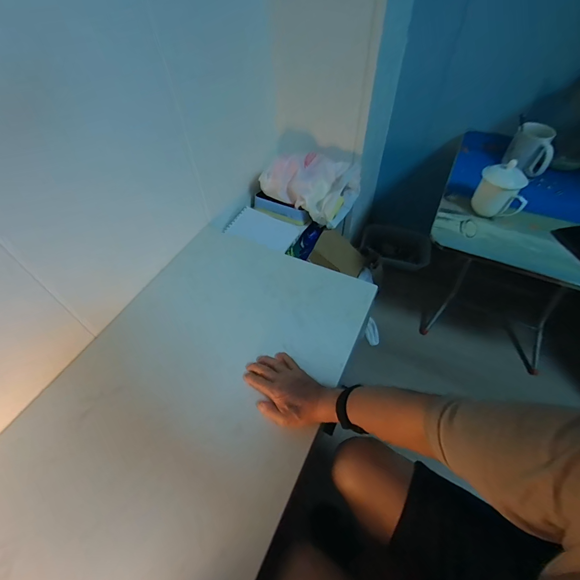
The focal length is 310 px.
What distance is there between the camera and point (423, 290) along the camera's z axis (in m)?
1.387

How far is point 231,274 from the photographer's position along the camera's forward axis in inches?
30.39

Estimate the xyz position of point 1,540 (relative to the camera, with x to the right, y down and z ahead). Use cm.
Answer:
(-42.2, 36.6, 45.5)

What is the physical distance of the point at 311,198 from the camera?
37.20 inches

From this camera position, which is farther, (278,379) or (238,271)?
(238,271)

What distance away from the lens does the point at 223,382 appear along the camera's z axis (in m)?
0.597

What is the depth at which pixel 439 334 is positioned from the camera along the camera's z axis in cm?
117.2

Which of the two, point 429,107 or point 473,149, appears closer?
point 473,149

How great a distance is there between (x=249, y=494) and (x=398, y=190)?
134.6 centimetres

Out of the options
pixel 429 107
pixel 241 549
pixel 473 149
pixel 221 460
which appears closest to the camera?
pixel 241 549

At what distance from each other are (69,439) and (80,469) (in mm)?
58

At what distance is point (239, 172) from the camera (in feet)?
3.554

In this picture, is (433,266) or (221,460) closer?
(221,460)

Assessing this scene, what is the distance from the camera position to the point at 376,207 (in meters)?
1.540

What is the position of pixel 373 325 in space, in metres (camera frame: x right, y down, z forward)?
(0.265, 0.111, 0.982)

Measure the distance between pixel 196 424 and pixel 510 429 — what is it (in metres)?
0.477

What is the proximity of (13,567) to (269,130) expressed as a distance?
1116mm

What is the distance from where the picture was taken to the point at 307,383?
1.829 feet

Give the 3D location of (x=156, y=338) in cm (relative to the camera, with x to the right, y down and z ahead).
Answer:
(-27.7, 10.0, 64.5)

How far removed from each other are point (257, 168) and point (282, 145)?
0.114 meters

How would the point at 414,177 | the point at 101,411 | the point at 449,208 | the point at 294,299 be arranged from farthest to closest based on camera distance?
the point at 414,177 > the point at 449,208 > the point at 294,299 > the point at 101,411

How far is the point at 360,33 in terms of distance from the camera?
2.433ft

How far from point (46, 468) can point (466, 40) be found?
1.394 metres
